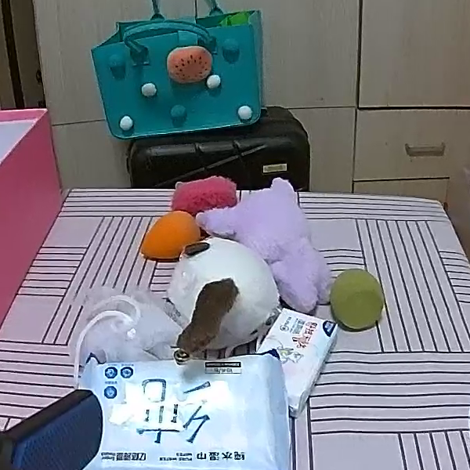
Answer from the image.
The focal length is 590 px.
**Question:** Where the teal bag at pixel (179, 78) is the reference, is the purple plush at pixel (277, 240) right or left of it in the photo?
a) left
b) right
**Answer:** b

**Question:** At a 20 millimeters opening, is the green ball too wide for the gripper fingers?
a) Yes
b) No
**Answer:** a

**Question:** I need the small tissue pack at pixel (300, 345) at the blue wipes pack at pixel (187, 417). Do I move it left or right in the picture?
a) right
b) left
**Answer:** b

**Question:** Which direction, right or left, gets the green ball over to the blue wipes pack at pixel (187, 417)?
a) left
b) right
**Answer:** a

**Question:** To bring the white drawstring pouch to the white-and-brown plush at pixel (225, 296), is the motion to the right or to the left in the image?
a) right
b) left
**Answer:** a

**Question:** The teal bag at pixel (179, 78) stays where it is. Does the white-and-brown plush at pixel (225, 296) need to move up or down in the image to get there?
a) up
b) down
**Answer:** a

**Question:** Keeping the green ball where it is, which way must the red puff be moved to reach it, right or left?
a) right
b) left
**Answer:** a

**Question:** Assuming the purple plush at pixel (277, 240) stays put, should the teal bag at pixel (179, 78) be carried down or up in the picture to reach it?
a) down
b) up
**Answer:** a

